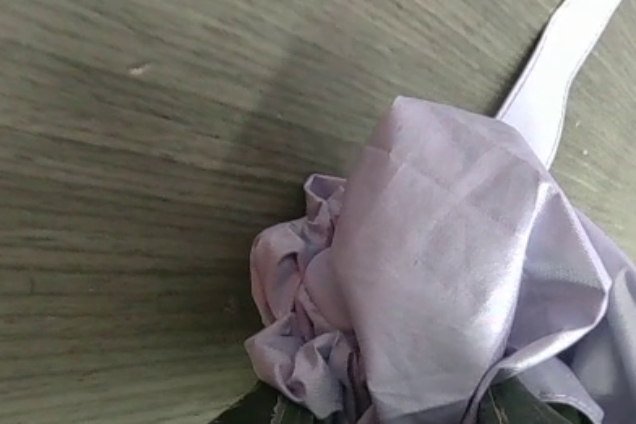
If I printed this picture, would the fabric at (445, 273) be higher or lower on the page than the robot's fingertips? higher
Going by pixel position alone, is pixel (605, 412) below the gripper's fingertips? yes
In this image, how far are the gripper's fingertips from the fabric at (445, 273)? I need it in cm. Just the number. 4.8
